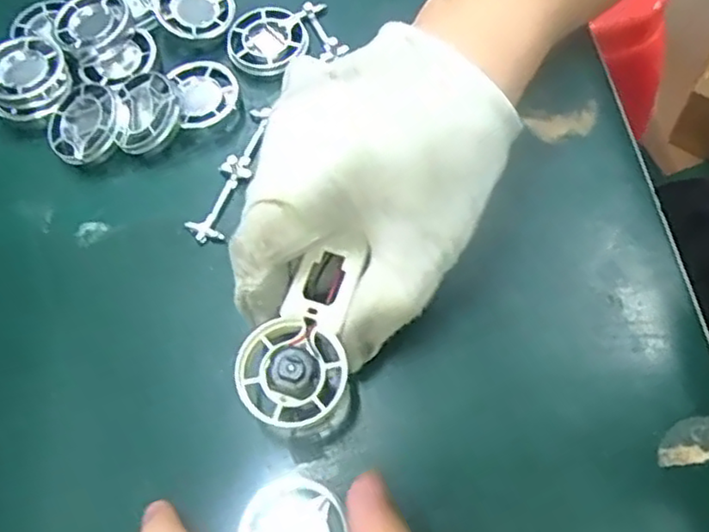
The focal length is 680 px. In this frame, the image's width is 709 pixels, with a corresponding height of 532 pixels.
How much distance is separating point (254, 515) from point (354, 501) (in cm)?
3.5

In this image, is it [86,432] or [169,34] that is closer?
[86,432]

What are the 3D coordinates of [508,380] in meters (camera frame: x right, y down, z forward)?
(0.061, 0.045, 0.267)

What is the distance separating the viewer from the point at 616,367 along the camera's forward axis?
26.7 cm

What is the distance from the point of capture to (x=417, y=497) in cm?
25.1

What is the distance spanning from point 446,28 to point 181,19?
0.156 m

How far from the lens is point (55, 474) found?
0.263 m

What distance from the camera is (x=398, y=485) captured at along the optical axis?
253 mm

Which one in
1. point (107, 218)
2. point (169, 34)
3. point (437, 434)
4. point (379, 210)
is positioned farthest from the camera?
point (169, 34)

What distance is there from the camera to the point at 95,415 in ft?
0.898

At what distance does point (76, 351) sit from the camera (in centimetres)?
28.4

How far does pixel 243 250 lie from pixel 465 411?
106mm

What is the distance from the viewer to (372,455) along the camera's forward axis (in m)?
0.255

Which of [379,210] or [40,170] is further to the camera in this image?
[40,170]

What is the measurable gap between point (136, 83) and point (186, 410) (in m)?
0.154

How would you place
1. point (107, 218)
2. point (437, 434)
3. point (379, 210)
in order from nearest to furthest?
1. point (379, 210)
2. point (437, 434)
3. point (107, 218)

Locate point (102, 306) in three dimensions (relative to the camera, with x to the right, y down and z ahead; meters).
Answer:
(-0.108, 0.017, 0.292)

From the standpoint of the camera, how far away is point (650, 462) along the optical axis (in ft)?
0.814

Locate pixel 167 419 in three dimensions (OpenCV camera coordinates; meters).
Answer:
(-0.075, 0.062, 0.273)

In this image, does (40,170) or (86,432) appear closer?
(86,432)

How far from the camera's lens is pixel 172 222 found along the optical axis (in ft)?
0.980

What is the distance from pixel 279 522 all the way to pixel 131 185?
0.167m

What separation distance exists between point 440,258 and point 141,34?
0.201 metres
